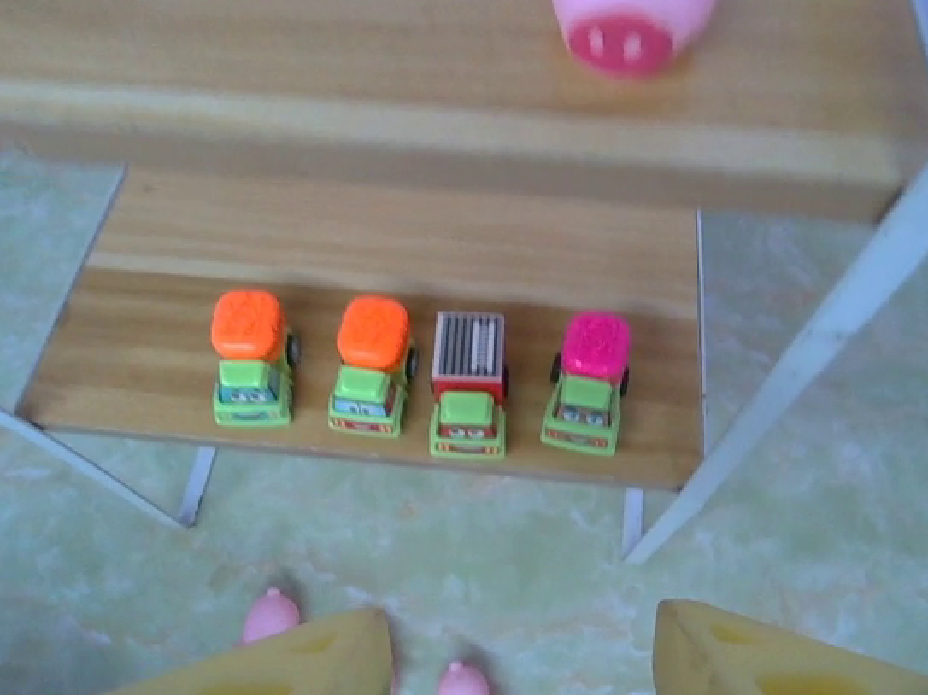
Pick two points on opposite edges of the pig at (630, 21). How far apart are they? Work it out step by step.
Real size: about 2.7 cm
Edges: (557, 21), (708, 21)
Size in pixels = 708 - 557 = 151 px
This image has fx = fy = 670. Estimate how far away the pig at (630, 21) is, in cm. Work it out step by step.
Depth = focal length * real size / size in pixels = 670 * 2.7 / 151 = 12.0 cm
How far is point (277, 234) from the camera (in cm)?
32.1
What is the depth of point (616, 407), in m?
0.260
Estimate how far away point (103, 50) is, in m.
0.127
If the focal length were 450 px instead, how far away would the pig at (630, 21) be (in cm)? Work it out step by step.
Depth = focal length * real size / size in pixels = 450 * 2.7 / 151 = 8.0 cm
